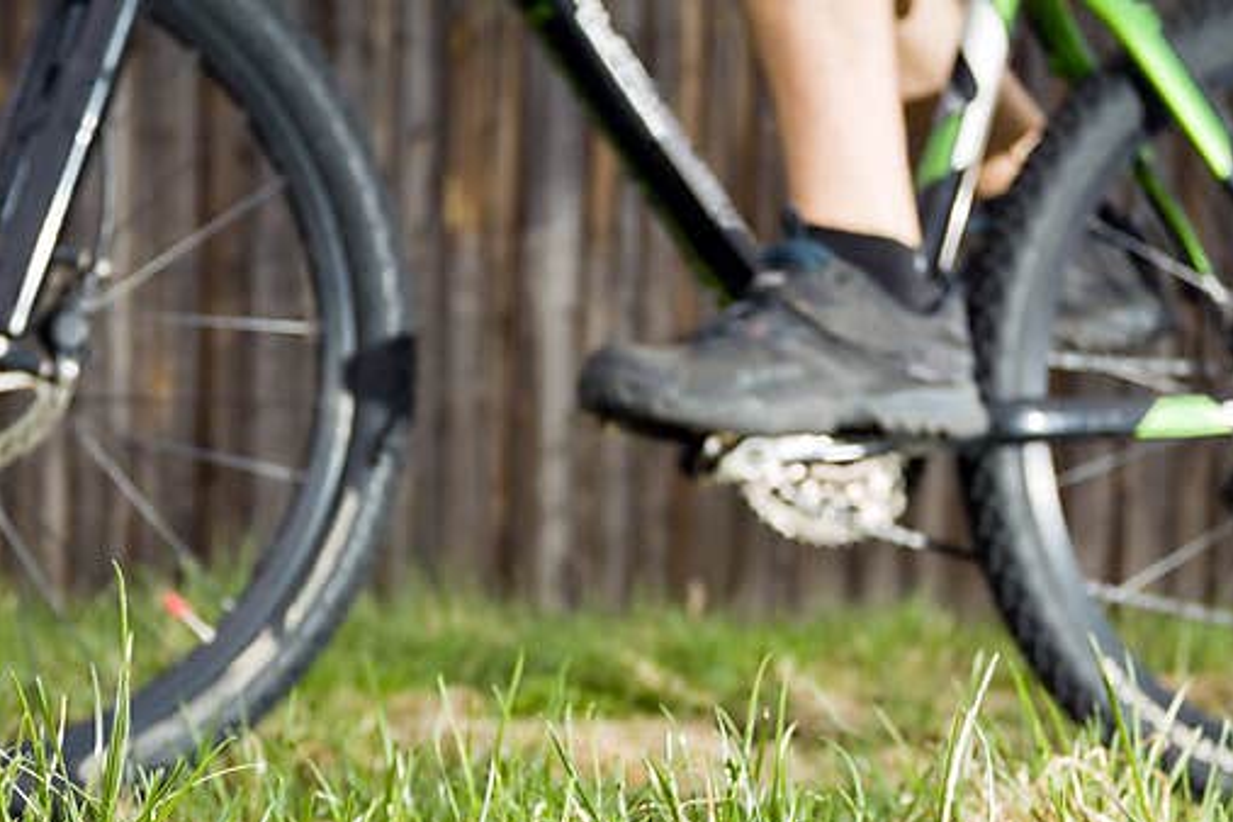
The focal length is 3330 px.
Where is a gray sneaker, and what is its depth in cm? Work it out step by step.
Position in the image: (801, 363)
Edge pixels: (582, 373), (971, 353)
Apparent size = √((971 - 582)² + (373 - 353)²) = 390 px
True size ≈ 27.5 cm
Depth = focal length × true size / apparent size = 3330 × 27.5 / 390 = 234.8 cm
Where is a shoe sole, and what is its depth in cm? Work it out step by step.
Position in the image: (777, 421)
Edge pixels: (587, 407), (986, 417)
Apparent size = √((986 - 587)² + (417 - 407)²) = 399 px
True size ≈ 28.5 cm
Depth = focal length × true size / apparent size = 3330 × 28.5 / 399 = 237.9 cm
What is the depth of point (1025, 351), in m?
2.479
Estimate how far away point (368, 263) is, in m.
2.392
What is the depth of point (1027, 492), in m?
2.479
